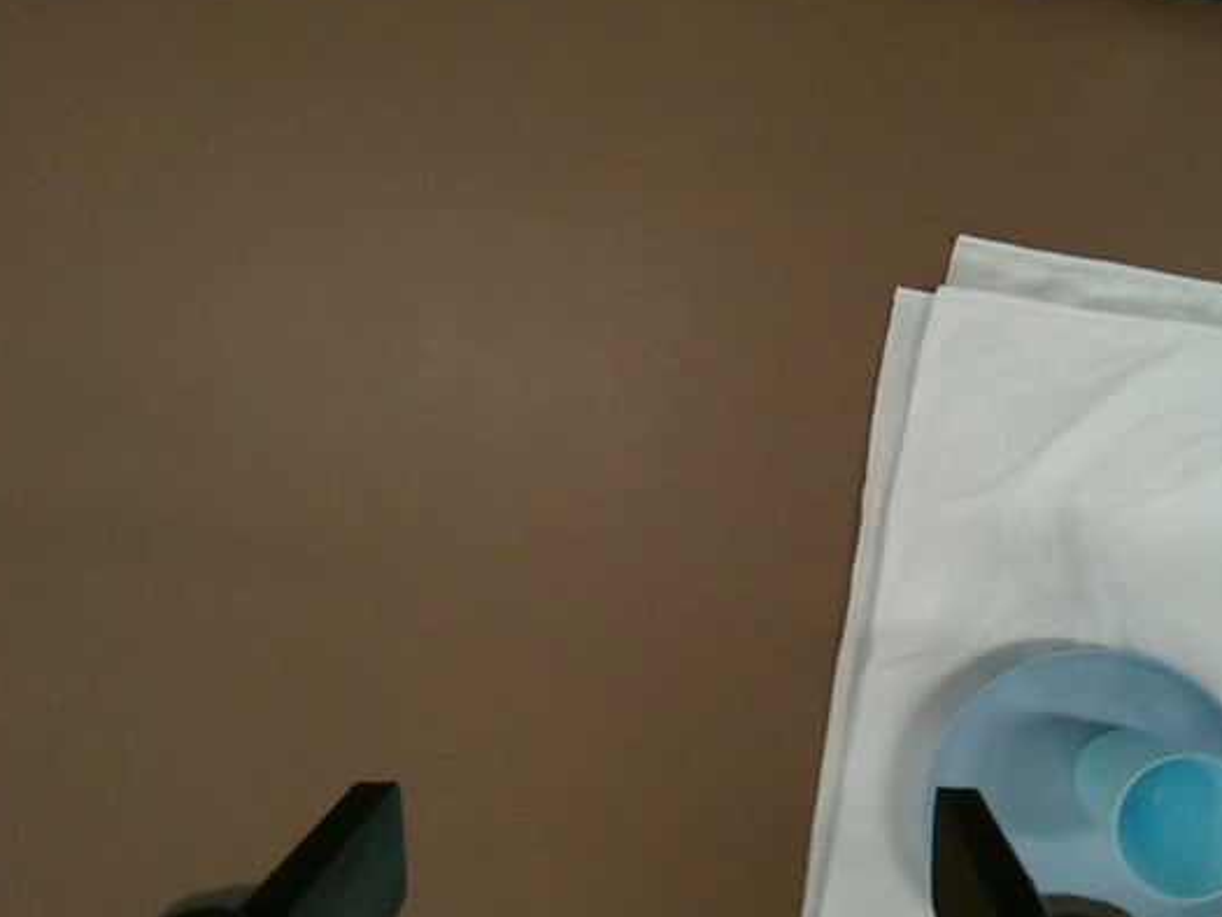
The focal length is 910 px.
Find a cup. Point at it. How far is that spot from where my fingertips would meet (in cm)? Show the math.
Where the fingertips would meet: pixel (667, 839), depth ≈ 16.4 cm
Cup: pixel (1188, 825), depth ≈ 49.0 cm
Forward = object depth − fingertip depth = 49.0 − 16.4 = 32.6 cm
Right of the fingertips ≈ 26.5 cm
Down from the fingertips ≈ 11.7 cm
Straight-line distance = √(forward² + right² + down²) = √(32.6² + 26.5² + 11.7²) = 43.6 cm
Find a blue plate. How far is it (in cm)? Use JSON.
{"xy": [1020, 724], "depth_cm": 53.0}
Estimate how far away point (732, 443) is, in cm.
53.8
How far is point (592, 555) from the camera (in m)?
0.55
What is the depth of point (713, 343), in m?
0.54
